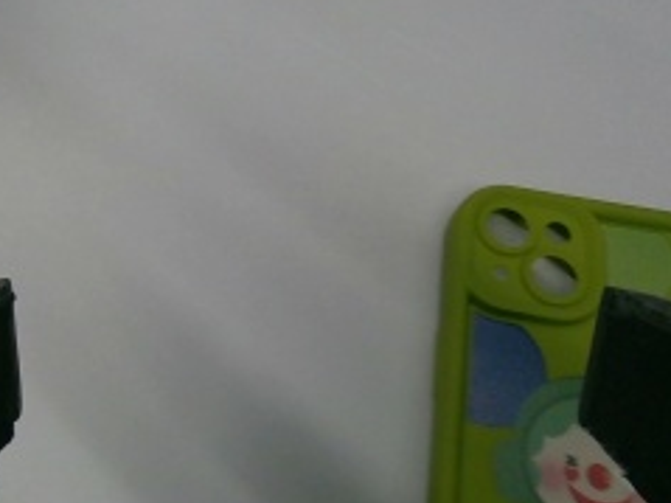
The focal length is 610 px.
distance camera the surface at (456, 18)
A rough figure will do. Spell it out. Two hundred thirty-three millimetres
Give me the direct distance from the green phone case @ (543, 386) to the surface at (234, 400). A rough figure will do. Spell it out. Seventy-nine millimetres
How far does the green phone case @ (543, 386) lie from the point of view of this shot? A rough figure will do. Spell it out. One hundred sixty-four millimetres
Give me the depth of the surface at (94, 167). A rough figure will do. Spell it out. One hundred ninety-one millimetres
